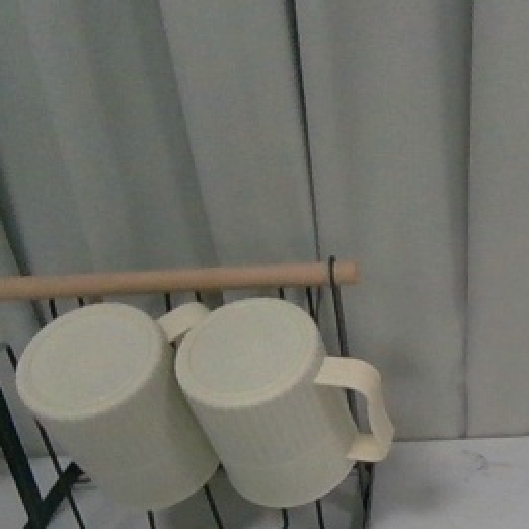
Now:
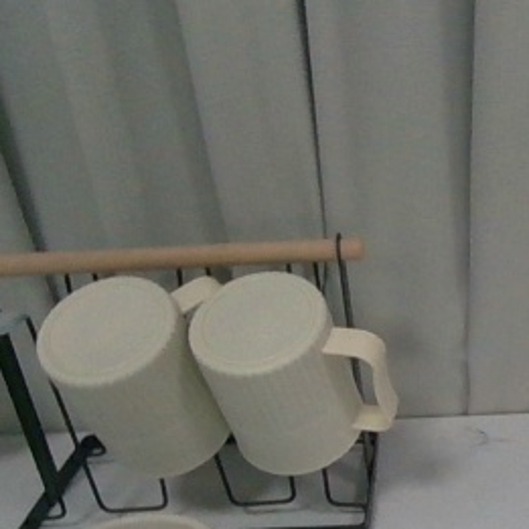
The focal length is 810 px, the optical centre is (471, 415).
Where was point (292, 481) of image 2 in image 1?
[285, 512]
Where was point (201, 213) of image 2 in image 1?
[190, 234]
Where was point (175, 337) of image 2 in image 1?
[160, 367]
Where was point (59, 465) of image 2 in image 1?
[44, 493]
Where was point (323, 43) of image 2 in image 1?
[315, 59]
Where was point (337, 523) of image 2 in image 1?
out of view
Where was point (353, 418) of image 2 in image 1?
[347, 448]
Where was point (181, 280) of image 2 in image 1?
[169, 305]
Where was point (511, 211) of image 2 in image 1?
[511, 231]
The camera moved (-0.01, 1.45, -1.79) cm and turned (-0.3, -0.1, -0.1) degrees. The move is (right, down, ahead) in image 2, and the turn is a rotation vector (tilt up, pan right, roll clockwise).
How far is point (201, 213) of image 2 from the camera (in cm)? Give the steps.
Same point in image 1: (190, 234)
Lens distortion: small
With the camera's turn undone = (190, 234) rotated by (0.3, 0.1, 0.1) degrees = (192, 229)
Shift in y = 229 - 213 = 16 px
Pixels from centre = 229 - 415 = -186 px
Depth = (focal length * move down - pixels from centre * move ahead) / shift = (810 * 1.45 - (-186) * (-1.79)) / 16 = (1174.5 - 332.94) / 16 = 841.56 / 16 = 52.6 cm
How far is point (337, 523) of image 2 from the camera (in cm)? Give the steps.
Same point in image 1: out of view, so can't triangulate
Estimated depth: about 52.6 cm
